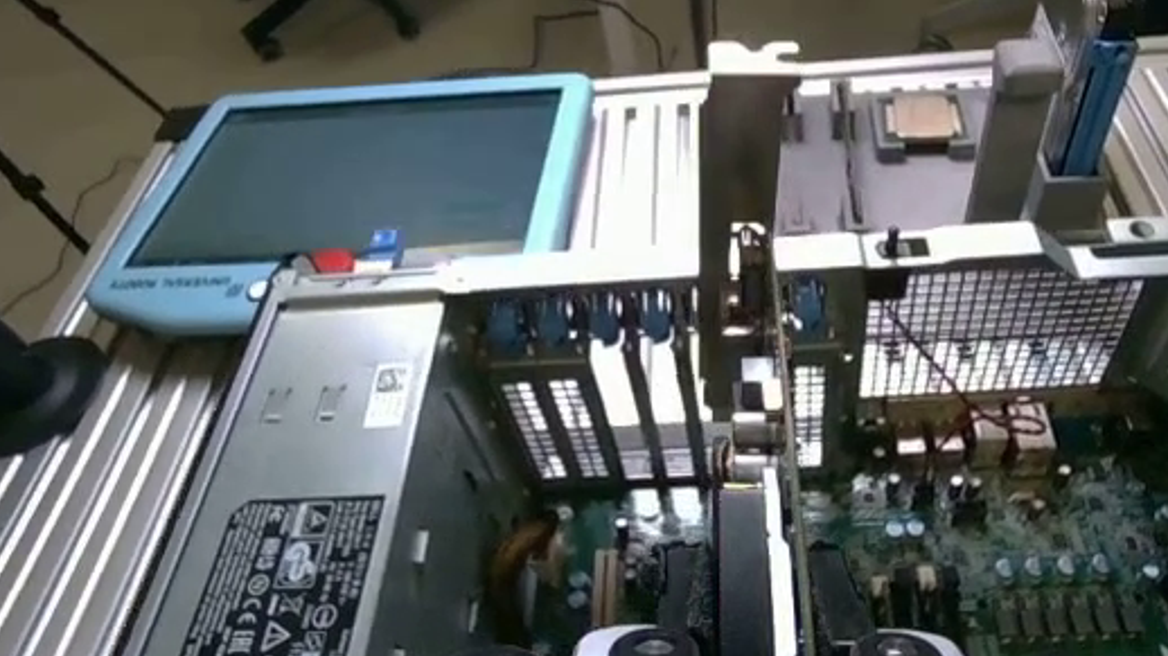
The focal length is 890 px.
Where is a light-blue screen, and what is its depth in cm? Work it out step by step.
Location: (346, 174)
Edges: (124, 221), (574, 190)
Apparent size = sqrt((574 - 124)^2 + (221 - 190)^2) = 451 px
Actual size: about 30.7 cm
Distance from the camera = focal length * actual size / apparent size = 890 * 30.7 / 451 = 60.6 cm
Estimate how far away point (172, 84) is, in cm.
227.0
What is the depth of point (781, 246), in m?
0.336
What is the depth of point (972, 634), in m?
0.376
